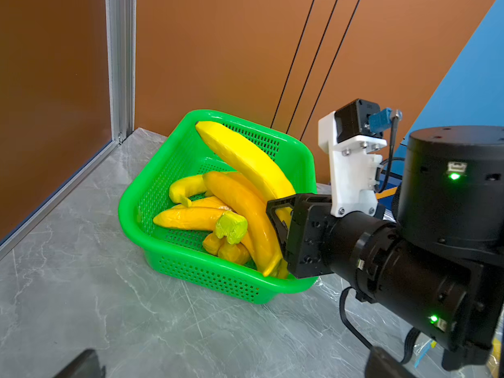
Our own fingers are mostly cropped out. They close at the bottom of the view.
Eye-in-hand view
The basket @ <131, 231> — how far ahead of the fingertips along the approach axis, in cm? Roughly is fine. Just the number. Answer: 20
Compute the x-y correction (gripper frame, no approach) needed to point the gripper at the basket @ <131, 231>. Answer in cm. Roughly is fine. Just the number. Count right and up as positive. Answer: -11, -7
